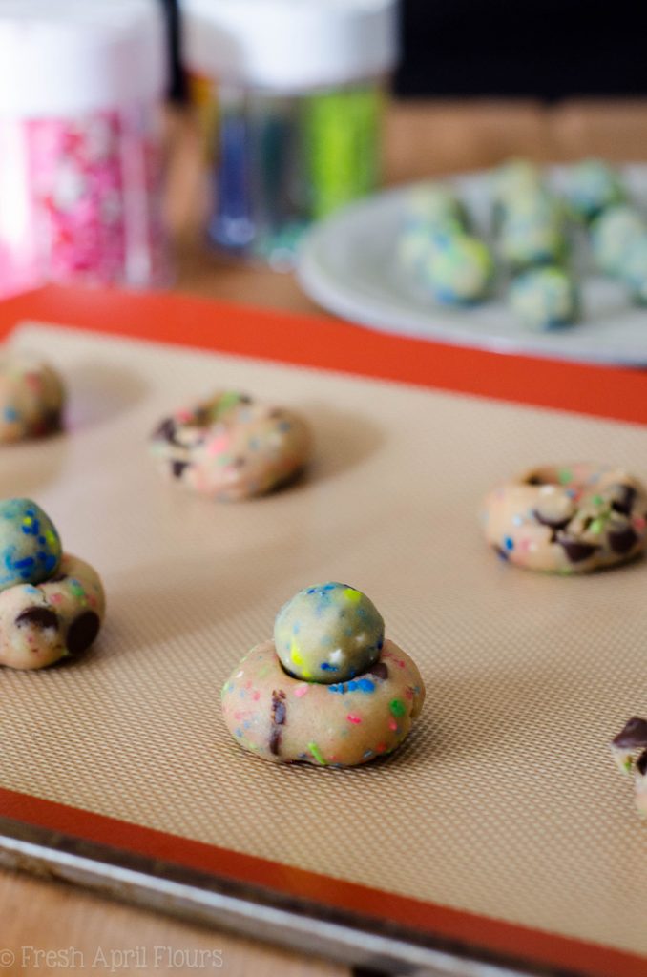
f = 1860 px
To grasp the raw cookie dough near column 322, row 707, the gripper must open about 44 millimetres.
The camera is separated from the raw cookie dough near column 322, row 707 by 413 millimetres.
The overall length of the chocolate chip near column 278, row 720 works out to 14 millimetres.
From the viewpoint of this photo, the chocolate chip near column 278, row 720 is 411 millimetres away.
